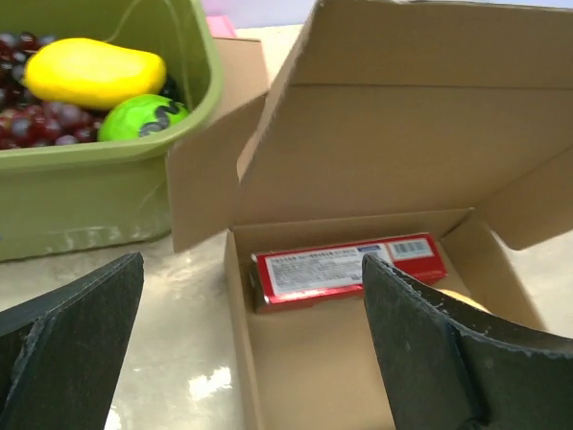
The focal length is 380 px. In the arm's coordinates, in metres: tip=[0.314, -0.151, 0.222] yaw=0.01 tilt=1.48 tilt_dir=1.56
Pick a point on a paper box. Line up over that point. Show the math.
Paper box: at (417, 117)
Spot straight below the gripper: (222, 377)
Error right in the picture ~ 0.095 m
Error up in the picture ~ 0.100 m
Picture right, in the arm's axes = (cos(yaw), sin(yaw)) = (cos(0.01), sin(0.01)) = (1.000, 0.010)
Picture up, in the arm's axes = (-sin(yaw), cos(yaw)) = (-0.010, 1.000)
Move = error right * picture right + error up * picture up = 0.095 * (1.000, 0.010) + 0.100 * (-0.010, 1.000) = (0.094, 0.101) m
Target = tip + move = (0.314, -0.151) + (0.094, 0.101) = (0.408, -0.050) m
Distance to move = sqrt(0.094**2 + 0.101**2) = 0.138 m
Already lined up (within 0.02 m)? 0.138 >= 0.02, so no
